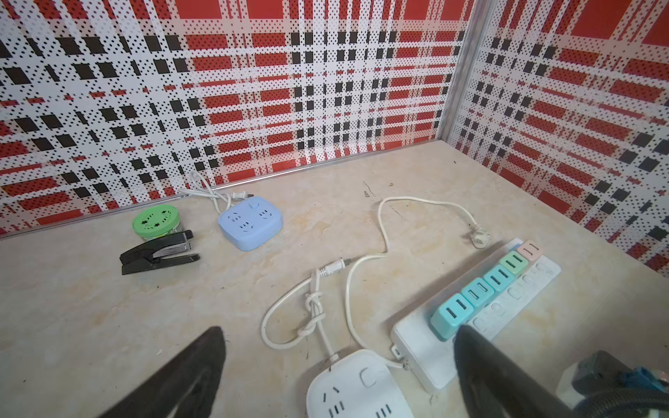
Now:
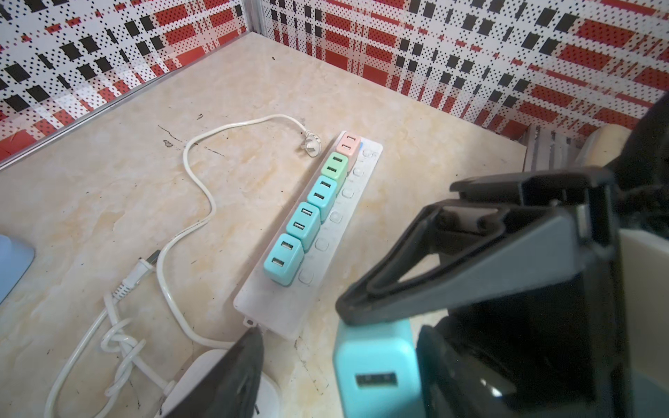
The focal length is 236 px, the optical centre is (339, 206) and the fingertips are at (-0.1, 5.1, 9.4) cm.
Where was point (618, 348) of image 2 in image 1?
out of view
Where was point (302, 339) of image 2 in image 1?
[438, 399]
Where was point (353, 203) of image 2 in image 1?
[518, 305]
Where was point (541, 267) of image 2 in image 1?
out of view
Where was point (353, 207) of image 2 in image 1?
[517, 309]
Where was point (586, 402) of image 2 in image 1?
out of view
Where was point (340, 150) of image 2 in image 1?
[521, 252]
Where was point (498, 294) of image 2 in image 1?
out of view
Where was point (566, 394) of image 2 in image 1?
out of view
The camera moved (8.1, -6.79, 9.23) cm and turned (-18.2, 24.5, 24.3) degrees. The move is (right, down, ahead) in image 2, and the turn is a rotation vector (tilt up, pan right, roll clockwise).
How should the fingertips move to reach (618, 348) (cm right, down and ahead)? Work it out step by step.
Same point in image 1: out of view, so can't triangulate
Estimated depth ≈ 8.7 cm
Right of the camera ≈ 10.3 cm
Down from the camera ≈ 4.9 cm
From the fingertips = (right, down, depth) - fingertips = (10.3, 4.9, 8.7) - (-0.1, 5.1, 9.4) = (10.4, -0.2, -0.7) cm
If I closed now, would that point be between the fingertips? no
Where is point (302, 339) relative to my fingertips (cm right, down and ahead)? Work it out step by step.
Same point in image 1: (438, 399)
Lens distortion: small
Without the rotation = (438, 399) rotated by (18.2, -24.5, -24.3) degrees = (367, 262)
Disparity in y = 262 - 339 = -77 px
Pixels from centre = 262 - 206 = 56 px
Depth = (focal length · move down - pixels from centre · move ahead) / disparity = (236 · (-6.79) - 56 · 9.23) / (-77) = (-1602.44 - 516.88) / (-77) = -2119.32 / (-77) = 27.5 cm
Right of the camera ≈ -4.4 cm
Down from the camera ≈ 14.5 cm
From the fingertips = (right, down, depth) - fingertips = (-4.4, 14.5, 27.5) - (-0.1, 5.1, 9.4) = (-4.3, 9.4, 18.1) cm
If I closed now, would that point be between the fingertips? no
